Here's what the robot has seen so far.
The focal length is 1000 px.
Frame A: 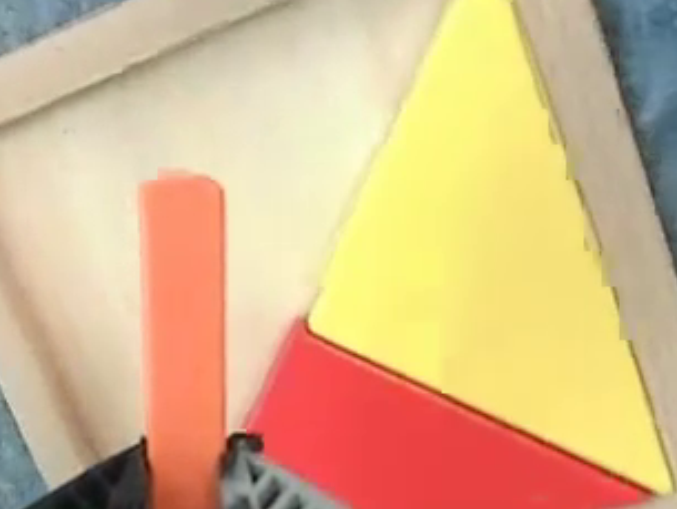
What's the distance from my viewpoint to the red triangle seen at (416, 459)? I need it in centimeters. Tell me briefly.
Estimated at 18.5 centimetres.
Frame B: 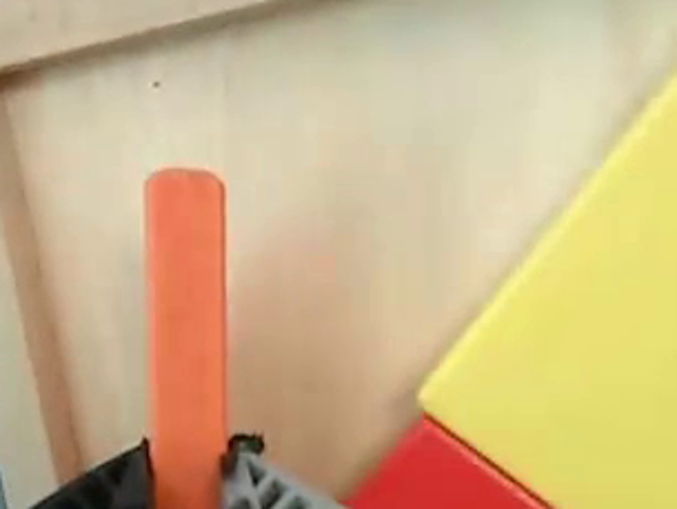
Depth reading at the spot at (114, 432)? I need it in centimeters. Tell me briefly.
It's roughly 14.3 centimetres from the lens.
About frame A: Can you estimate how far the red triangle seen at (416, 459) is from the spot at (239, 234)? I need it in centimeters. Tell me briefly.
Around 5.2 centimetres, point to point.
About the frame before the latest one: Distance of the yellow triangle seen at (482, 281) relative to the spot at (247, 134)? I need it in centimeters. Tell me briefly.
Just about 4.8 centimetres.
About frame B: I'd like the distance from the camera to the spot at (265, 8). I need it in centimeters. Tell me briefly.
Estimated at 12.7 centimetres.
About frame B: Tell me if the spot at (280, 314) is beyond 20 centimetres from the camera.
no
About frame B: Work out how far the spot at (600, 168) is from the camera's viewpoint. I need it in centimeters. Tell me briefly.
12.3 centimetres, roughly.
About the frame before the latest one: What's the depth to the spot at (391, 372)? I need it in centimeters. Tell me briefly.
Around 18.1 centimetres.
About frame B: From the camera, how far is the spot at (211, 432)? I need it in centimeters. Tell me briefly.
That's 12.2 centimetres.
